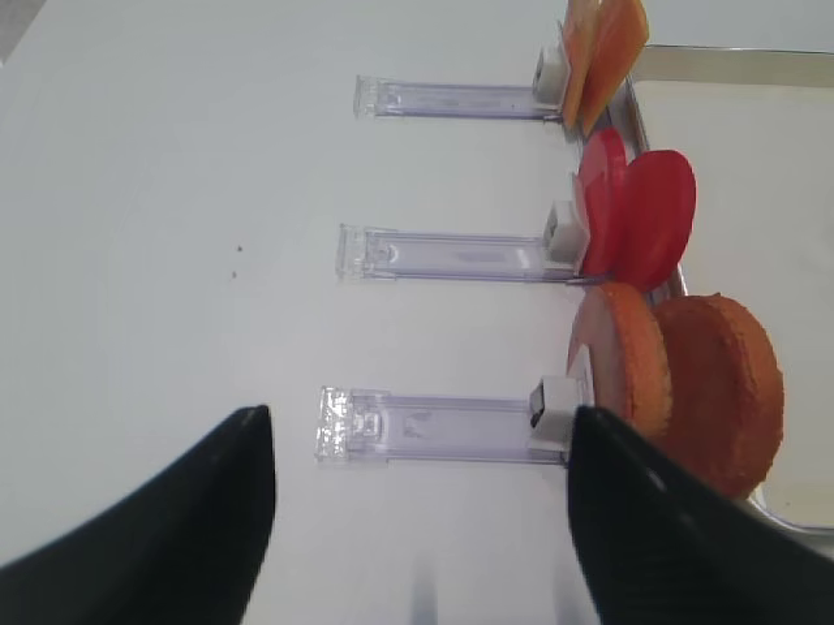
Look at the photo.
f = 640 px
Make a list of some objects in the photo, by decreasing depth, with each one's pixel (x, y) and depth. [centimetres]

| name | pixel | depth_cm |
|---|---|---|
| clear plastic rail | [374, 97] | 48.5 |
| beige tray | [755, 128] | 47.2 |
| white plastic block | [551, 74] | 45.6 |
| clear plastic rail | [362, 253] | 39.8 |
| white plastic block | [566, 236] | 36.9 |
| red round disc | [601, 175] | 35.0 |
| red round disc | [658, 198] | 33.5 |
| clear plastic rail | [352, 425] | 33.2 |
| white plastic block | [554, 402] | 29.6 |
| brown round disc | [620, 332] | 25.5 |
| brown round disc | [725, 427] | 25.4 |

